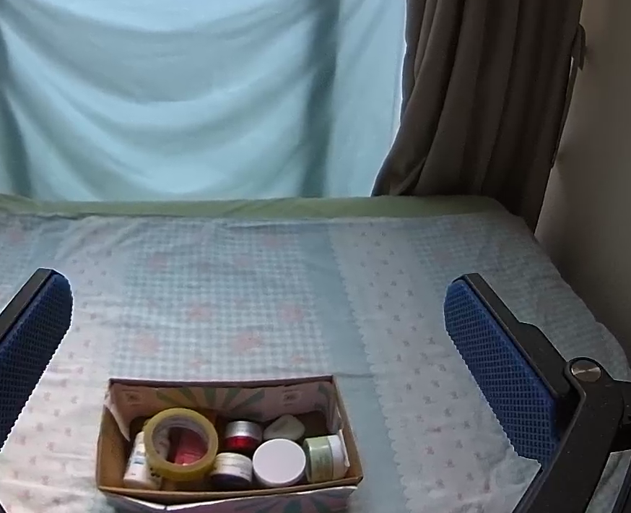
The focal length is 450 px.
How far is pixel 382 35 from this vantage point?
106.4 centimetres

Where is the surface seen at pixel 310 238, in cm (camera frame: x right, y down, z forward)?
(-1.0, -4.1, 98.4)

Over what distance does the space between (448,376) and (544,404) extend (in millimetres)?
711

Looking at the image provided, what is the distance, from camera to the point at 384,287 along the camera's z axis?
0.891 meters

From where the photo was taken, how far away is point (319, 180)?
1.324 meters

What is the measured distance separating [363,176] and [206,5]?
683 millimetres

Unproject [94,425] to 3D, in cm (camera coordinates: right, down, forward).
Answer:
(-31.9, 27.9, 58.9)

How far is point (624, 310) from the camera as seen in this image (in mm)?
898

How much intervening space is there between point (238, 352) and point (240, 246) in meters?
0.271

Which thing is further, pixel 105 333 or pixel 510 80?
pixel 510 80

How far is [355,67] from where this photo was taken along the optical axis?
1110mm

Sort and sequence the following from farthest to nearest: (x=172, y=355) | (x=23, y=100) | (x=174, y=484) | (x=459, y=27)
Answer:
(x=23, y=100) → (x=459, y=27) → (x=172, y=355) → (x=174, y=484)

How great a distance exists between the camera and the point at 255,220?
1011 mm

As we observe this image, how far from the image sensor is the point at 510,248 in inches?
39.42

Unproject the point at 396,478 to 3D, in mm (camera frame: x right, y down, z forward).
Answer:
(125, 335, 596)

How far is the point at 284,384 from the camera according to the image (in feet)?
1.987

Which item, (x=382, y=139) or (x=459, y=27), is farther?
(x=382, y=139)

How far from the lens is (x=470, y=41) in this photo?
2.859 ft

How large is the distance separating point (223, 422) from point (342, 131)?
878 millimetres

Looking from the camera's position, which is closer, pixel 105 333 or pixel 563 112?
pixel 105 333

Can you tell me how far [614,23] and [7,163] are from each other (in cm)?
174.3

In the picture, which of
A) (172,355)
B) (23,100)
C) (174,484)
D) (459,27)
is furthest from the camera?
(23,100)

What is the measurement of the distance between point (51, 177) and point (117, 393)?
899 mm
